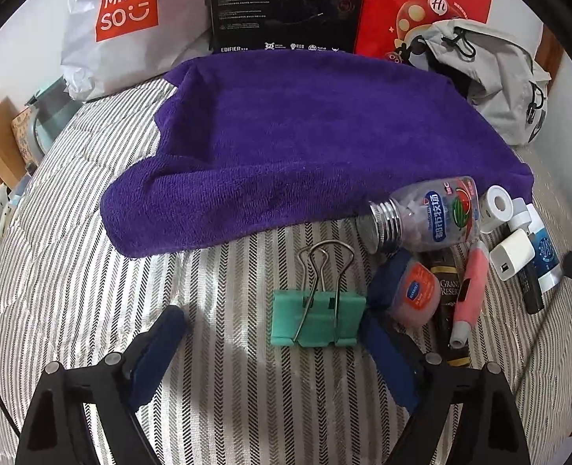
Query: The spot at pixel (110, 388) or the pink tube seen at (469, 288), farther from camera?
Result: The pink tube seen at (469, 288) sits farther back.
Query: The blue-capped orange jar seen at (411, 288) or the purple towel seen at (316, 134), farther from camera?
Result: The purple towel sits farther back.
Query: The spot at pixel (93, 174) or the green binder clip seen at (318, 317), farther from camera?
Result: The spot at pixel (93, 174) sits farther back.
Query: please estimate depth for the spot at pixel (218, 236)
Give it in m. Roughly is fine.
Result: I'd estimate 0.13 m.
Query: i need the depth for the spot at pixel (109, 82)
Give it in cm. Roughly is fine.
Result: It's about 22 cm away.
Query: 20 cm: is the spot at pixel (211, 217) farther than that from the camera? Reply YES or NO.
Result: NO.
